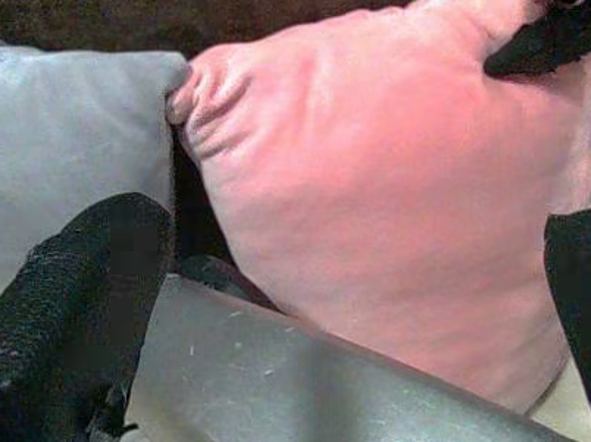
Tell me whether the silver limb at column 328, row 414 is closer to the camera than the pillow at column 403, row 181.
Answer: yes
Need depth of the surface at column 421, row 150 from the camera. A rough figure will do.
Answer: 34 cm
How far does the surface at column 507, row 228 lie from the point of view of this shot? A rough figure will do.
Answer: 37 cm
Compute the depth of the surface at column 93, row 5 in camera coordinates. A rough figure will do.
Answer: 32 cm
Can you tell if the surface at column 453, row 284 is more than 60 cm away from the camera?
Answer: no
